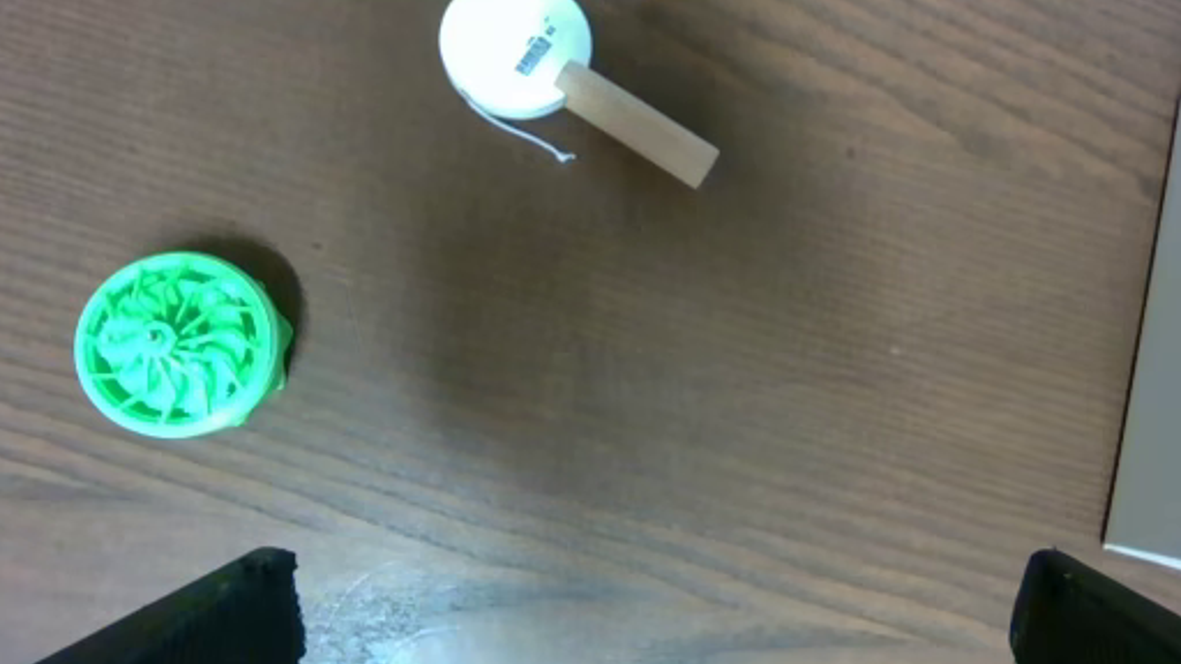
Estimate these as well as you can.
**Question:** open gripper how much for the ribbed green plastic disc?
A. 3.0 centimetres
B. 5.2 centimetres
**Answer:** B

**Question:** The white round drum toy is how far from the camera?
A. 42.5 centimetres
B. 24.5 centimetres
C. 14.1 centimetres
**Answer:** B

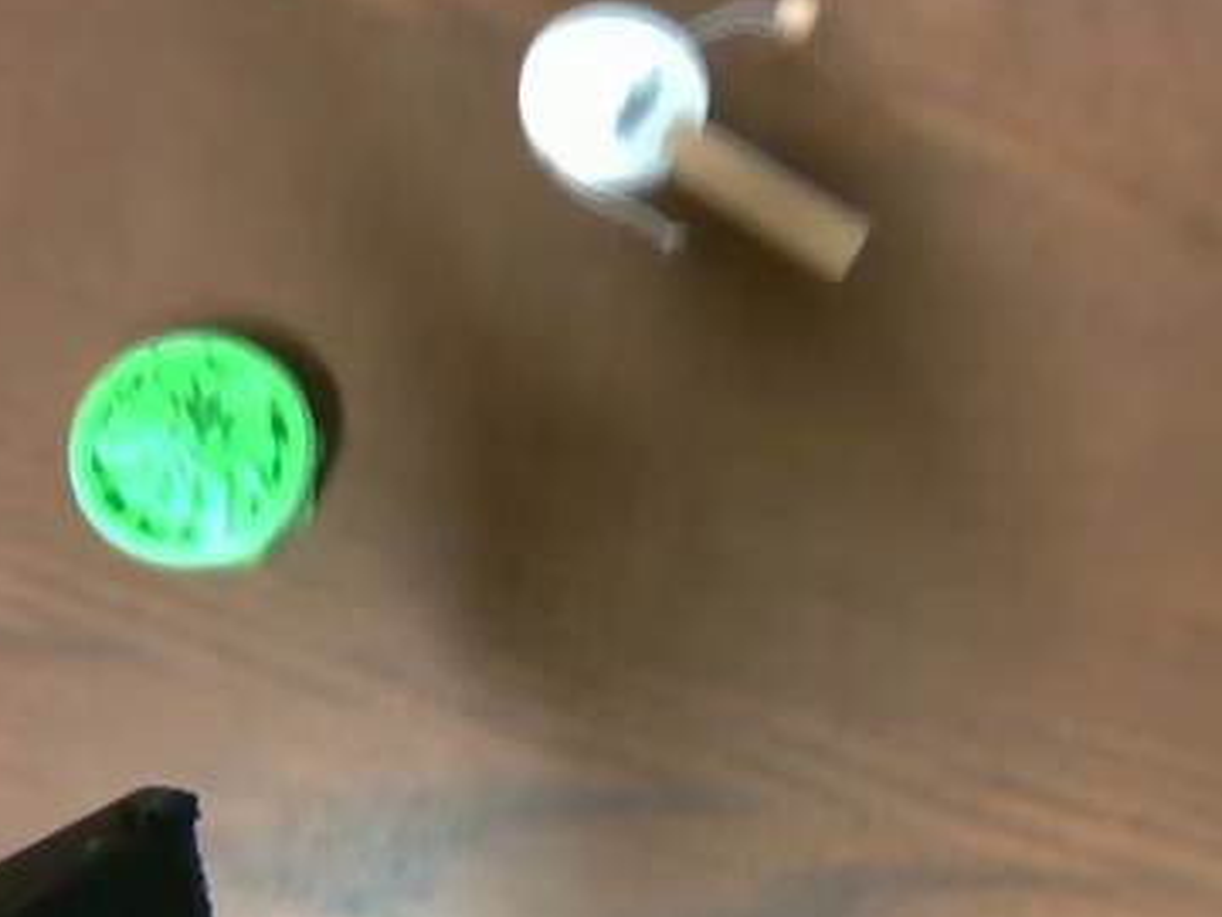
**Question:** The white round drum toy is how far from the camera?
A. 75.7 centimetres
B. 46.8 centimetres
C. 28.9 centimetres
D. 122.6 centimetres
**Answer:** C

